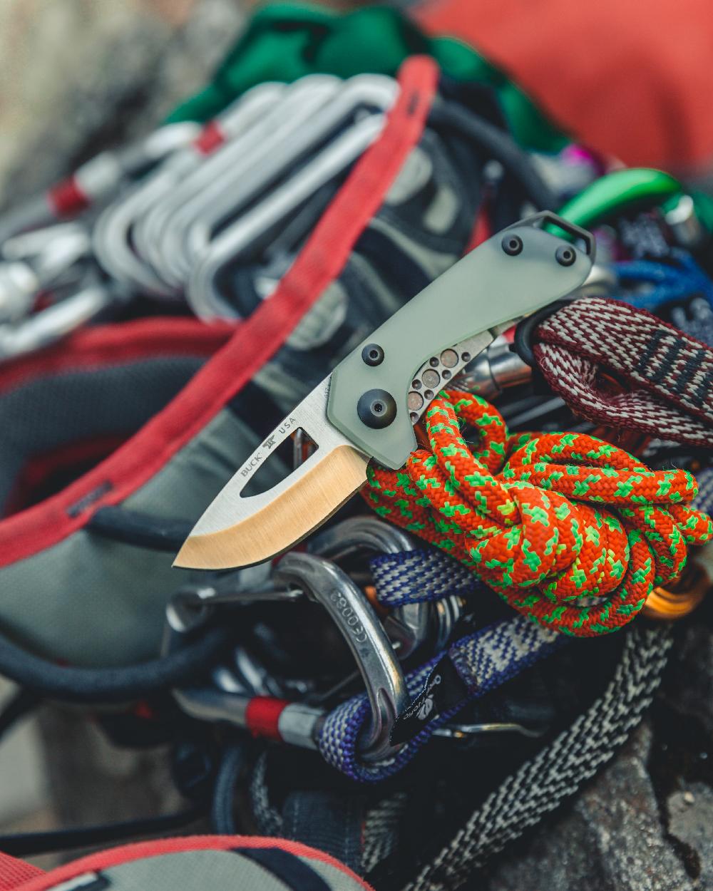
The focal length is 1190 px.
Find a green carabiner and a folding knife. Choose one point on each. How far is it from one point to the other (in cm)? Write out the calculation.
Green carabiner: at (620, 195), depth: about 35.7 cm
Folding knife: at (388, 389), depth: about 28.1 cm
Gap across the image: about 9.5 cm
Depth gap = 35.7 - 28.1 = 7.6 cm
Distance = sqrt(gap across the image^2 + depth gap^2) = sqrt(9.5^2 + 7.6^2) = 12.2 cm
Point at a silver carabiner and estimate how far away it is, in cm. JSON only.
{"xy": [357, 641], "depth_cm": 28.6}
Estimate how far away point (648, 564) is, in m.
0.28
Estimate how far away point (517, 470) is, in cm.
28.3
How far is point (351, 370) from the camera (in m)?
0.28
